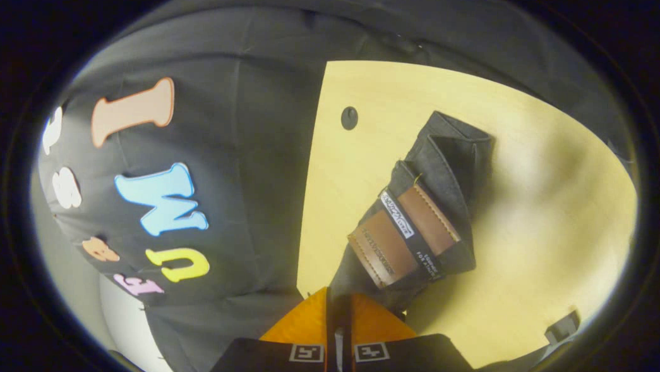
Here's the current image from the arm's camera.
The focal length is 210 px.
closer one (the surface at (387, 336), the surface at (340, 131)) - the surface at (387, 336)
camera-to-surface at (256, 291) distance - 1201 mm
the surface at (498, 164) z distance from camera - 187 mm
